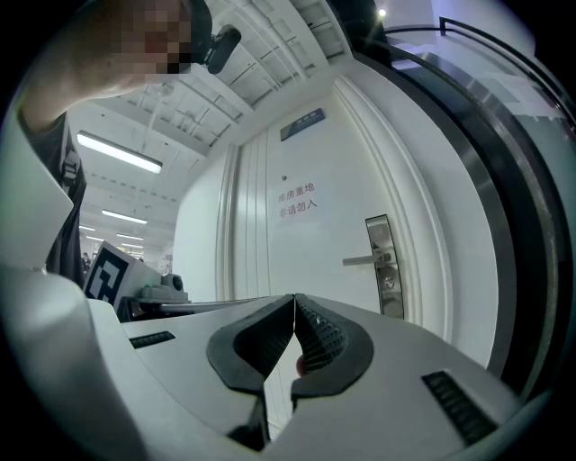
Input: What's the spatial distance between pixel (x=289, y=146) and the small round cylinder located at (x=390, y=282)?
Output: 754 mm
Input: Can you tell me whether the small round cylinder located at (x=390, y=282) or pixel (x=177, y=178) is closer to the camera?
Output: the small round cylinder located at (x=390, y=282)
Input: Under 300 mm from the camera, pixel (x=300, y=108)? Return a boolean.
Output: false
Input: Please report the distance between the lens and pixel (x=396, y=286).
Output: 305 mm
